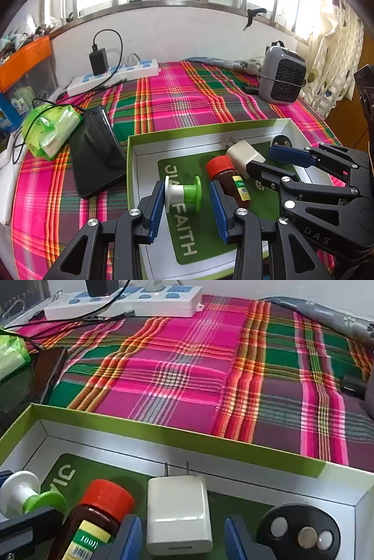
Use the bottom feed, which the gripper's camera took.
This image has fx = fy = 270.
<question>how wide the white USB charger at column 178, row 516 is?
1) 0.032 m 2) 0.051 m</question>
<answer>1) 0.032 m</answer>
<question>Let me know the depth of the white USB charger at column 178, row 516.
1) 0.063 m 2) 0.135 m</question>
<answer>2) 0.135 m</answer>
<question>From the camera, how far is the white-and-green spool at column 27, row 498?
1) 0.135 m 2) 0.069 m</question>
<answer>1) 0.135 m</answer>
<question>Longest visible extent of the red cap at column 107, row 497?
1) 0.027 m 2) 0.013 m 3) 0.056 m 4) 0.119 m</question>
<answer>1) 0.027 m</answer>
